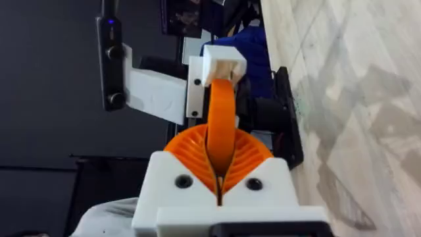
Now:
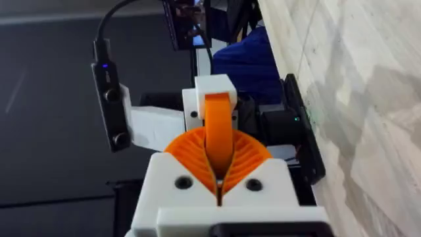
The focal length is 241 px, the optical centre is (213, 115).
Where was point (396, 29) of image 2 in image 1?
[396, 30]
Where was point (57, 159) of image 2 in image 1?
[18, 124]
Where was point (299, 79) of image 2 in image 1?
[291, 72]
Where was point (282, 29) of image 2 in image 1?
[281, 24]
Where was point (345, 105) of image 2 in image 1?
[334, 99]
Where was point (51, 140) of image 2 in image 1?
[15, 103]
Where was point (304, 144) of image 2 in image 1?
[287, 132]
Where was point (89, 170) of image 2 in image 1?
[53, 140]
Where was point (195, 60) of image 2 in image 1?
[181, 47]
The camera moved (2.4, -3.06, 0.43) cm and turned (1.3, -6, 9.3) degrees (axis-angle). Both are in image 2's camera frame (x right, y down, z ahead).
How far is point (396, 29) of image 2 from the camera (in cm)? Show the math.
Match in image 1: (396, 30)
Lens distortion: small
With the camera's turn undone = (396, 30) rotated by (-1.3, 6, -9.3) degrees = (419, -4)
Parallax in y = -4 - 29 = -33 px
Pixels from centre = -4 - 115 = -119 px
Depth = (focal length * move down - pixels from centre * move ahead) / parallax = (241 * (-3.06) - (-119) * 0.43) / (-33) = (-737.46 - (-51.17)) / (-33) = -686.29 / (-33) = 20.8 cm
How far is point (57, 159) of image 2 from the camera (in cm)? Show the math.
Match in image 1: (18, 124)
Lens distortion: small
With the camera's turn undone = (18, 124) rotated by (-1.3, 6, -9.3) degrees = (60, 156)
Parallax in x = 60 - 57 = 3 px, too small to triangulate
Depth: about 208.6 cm
